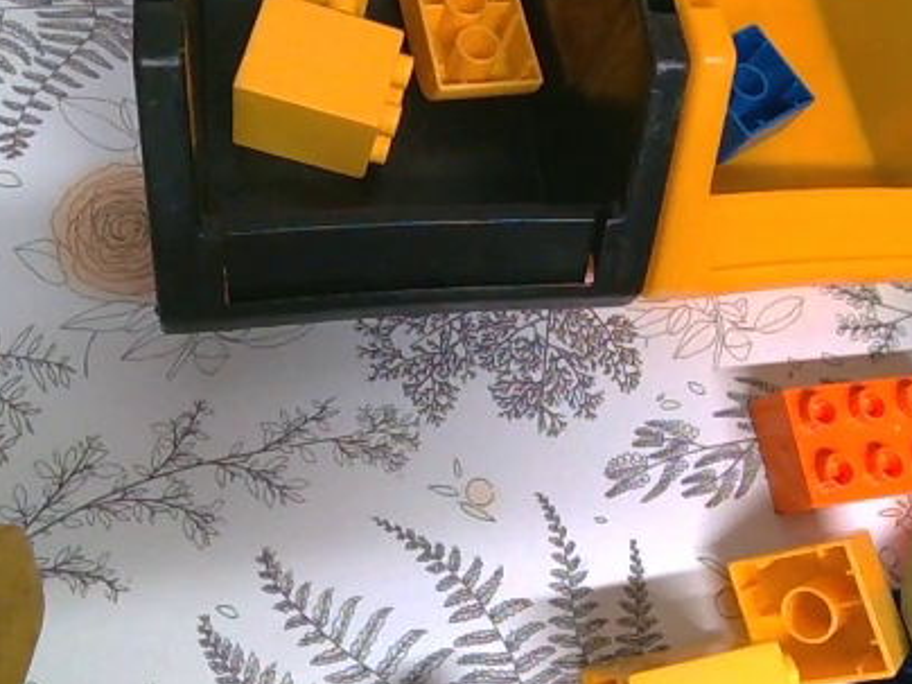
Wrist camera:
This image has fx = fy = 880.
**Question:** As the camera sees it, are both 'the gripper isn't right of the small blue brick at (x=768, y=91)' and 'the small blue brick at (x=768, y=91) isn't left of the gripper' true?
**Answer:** Yes.

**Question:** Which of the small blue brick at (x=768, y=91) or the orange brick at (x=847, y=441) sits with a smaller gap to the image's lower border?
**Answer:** The orange brick.

